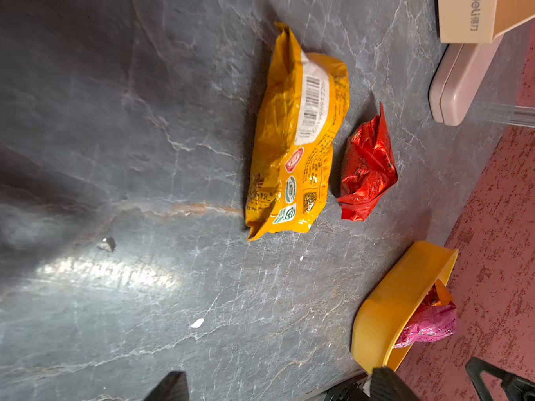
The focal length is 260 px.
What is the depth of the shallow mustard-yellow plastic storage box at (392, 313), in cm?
40.6
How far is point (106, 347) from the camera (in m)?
0.135
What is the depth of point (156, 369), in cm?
16.4
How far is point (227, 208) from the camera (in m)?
0.157
